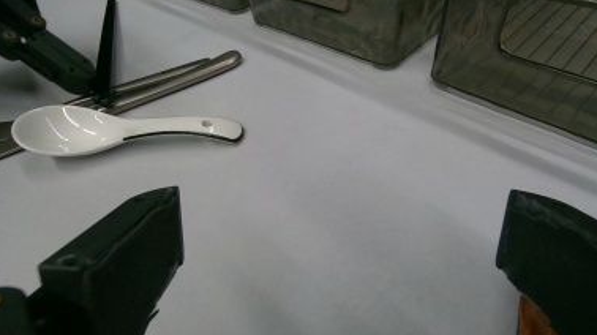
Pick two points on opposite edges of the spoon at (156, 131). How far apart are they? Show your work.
Physical size ≈ 13.3 cm
Edges: (11, 131), (242, 131)
Size in the image = 242 - 11 = 231 px
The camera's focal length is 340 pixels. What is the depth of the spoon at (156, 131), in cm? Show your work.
Distance = focal length · physical size / size in the image = 340 · 13.3 / 231 = 19.6 cm
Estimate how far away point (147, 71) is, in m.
0.270
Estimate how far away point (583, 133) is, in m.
0.170
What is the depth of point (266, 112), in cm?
21.6
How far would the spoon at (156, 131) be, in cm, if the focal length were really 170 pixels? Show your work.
Distance = focal length · physical size / size in the image = 170 · 13.3 / 231 = 9.8 cm
